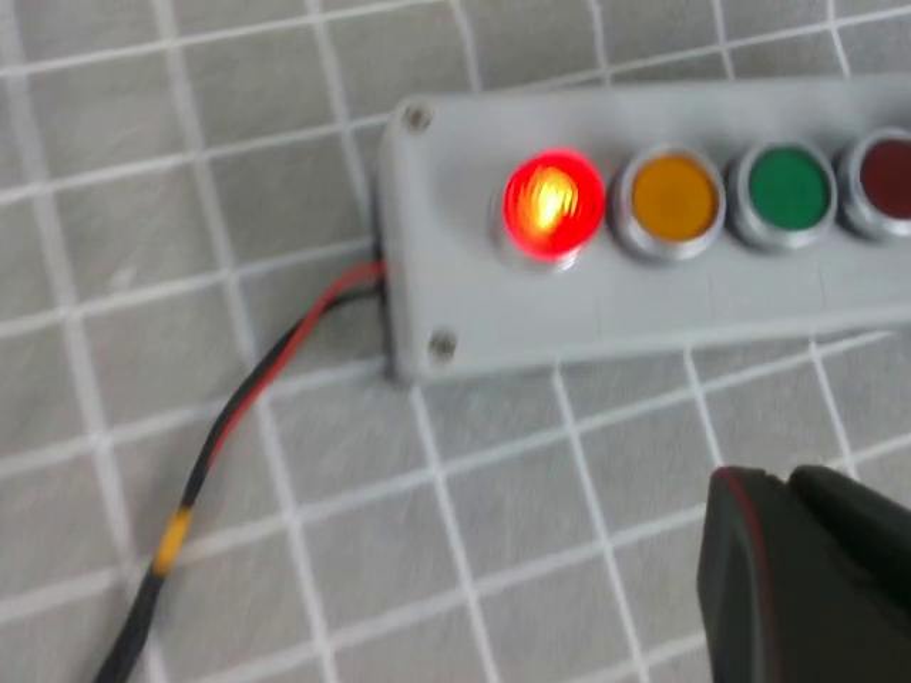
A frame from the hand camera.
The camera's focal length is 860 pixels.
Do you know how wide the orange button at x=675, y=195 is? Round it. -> 0.02 m
